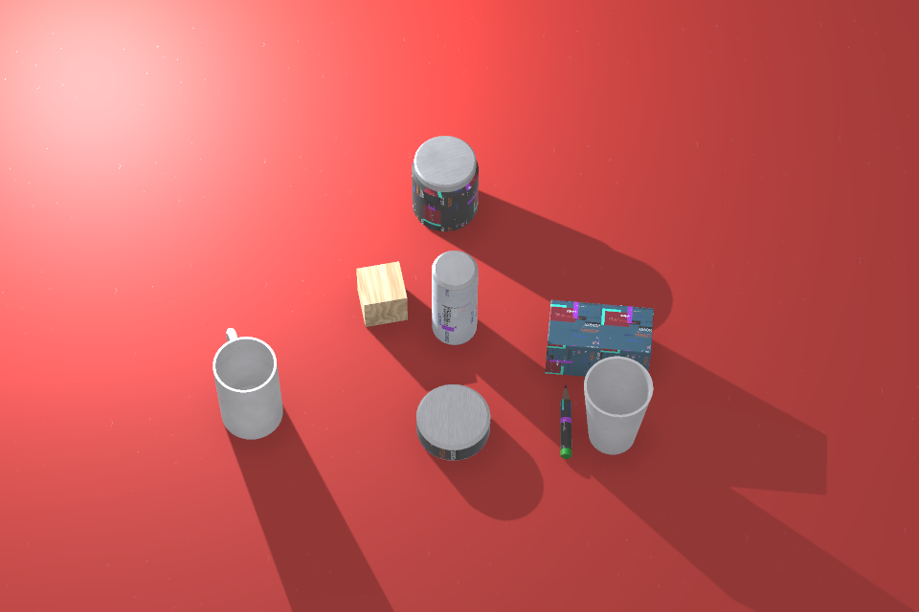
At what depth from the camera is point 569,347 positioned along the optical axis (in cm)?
258.3

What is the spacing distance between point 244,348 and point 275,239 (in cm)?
22.5

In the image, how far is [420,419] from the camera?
2570 millimetres

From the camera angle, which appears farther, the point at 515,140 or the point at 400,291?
the point at 515,140

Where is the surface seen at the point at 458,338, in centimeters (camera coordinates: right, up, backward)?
(-0.2, -3.9, -264.4)

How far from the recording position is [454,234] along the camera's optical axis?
2.738 metres

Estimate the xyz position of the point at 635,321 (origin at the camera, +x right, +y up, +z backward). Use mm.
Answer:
(202, -18, -2597)

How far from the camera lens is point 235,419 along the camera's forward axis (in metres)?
2.558

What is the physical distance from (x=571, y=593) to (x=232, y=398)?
0.436 metres

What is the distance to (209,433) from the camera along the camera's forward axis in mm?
2599

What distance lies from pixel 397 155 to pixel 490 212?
0.142 m

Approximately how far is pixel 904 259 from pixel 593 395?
1.468 feet

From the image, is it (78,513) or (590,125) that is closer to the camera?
(78,513)

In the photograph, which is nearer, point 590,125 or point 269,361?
point 269,361

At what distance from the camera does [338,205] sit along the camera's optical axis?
9.052ft

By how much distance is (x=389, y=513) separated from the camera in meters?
2.548

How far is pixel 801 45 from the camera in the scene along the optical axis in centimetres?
288.7

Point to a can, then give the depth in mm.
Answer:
(453, 422), 2569 mm
